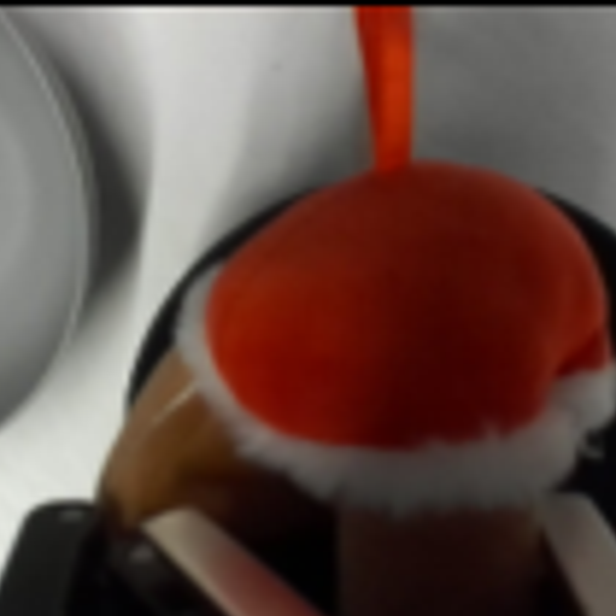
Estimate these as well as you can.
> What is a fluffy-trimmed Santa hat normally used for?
It is worn or used as a festive decoration at Christmas.
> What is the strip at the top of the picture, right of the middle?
A red-orange ribbon
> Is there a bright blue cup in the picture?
No, there isn't.
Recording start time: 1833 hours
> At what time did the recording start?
1833 hours
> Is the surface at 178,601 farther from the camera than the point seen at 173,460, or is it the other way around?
The point seen at 173,460.
